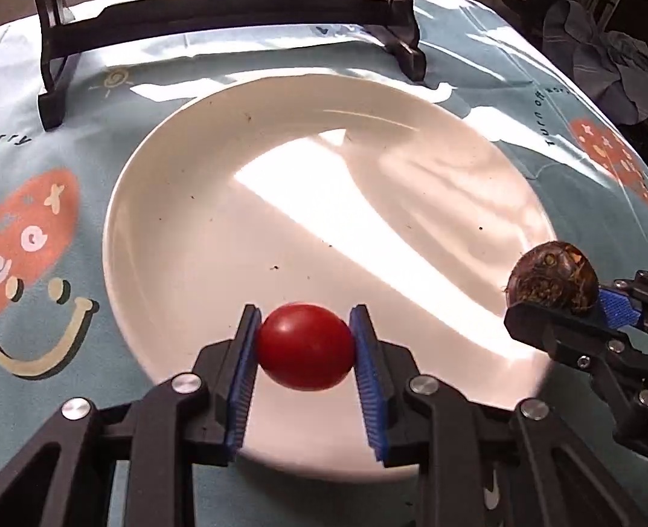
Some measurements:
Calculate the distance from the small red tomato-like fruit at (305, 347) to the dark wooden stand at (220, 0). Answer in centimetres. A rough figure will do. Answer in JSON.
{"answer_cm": 31}
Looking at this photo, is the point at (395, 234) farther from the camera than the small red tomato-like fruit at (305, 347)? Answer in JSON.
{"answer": true}
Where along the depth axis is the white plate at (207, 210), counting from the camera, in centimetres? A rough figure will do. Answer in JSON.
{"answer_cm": 20}
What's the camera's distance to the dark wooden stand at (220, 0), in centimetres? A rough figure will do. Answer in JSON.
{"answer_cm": 26}
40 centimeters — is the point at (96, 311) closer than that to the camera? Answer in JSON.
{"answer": true}
